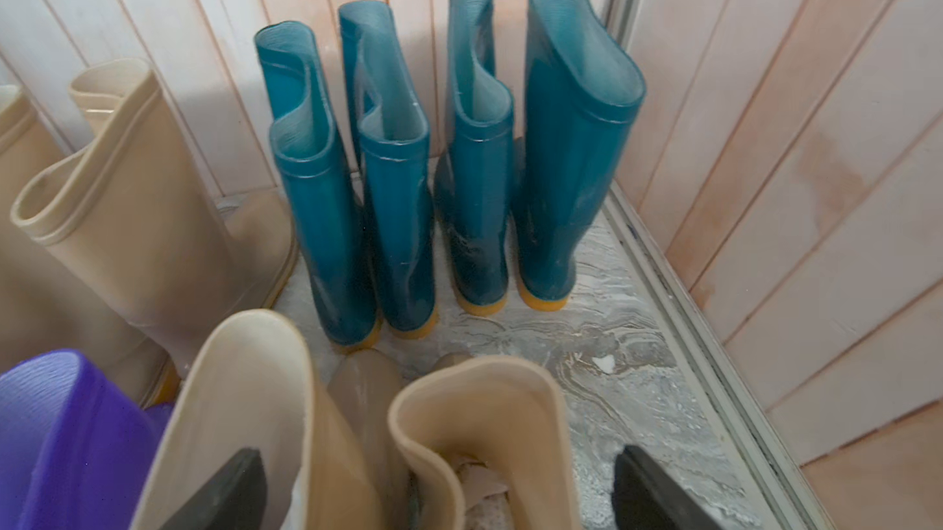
I'm curious how wide the dark teal boot seen at column 308, row 153 is. Answer in cm. 4.0 centimeters
Tell me the actual length of the dark teal boot seen at column 308, row 153. Answer in cm. 28.1 centimeters
Estimate the camera's range to the bright blue boot seen at column 477, row 163. Answer in cm. 28.3 centimeters
Quick check: how far is the dark teal boot seen at column 308, row 153 from the bright blue boot seen at column 477, row 163 in cm? 10.6 centimeters
